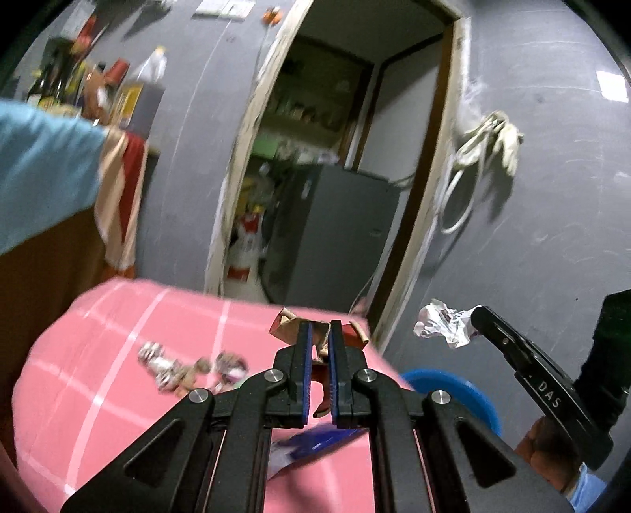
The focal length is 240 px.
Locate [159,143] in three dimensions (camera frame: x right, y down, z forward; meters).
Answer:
(-0.423, -0.329, 0.487)

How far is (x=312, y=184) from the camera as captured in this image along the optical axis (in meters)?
1.081

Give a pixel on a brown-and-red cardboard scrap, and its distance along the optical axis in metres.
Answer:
(286, 328), 0.132 metres

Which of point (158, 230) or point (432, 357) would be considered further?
point (432, 357)

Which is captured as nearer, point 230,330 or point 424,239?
point 230,330

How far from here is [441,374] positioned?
0.467 m

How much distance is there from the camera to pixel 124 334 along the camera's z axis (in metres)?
0.211

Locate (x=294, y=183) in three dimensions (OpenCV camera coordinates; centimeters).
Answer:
(-12.7, -46.1, 130.1)

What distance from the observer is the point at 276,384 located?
2.80 inches

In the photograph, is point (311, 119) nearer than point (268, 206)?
No

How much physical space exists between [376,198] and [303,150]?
981mm

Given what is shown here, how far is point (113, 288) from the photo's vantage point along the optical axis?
0.893 ft

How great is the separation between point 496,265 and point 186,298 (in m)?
0.895

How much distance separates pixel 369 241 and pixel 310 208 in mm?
381

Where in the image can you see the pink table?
[99, 347]

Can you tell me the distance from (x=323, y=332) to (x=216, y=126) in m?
0.637

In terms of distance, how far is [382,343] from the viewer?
1.024 meters

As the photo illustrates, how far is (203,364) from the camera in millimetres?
236

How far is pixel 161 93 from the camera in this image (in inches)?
13.84
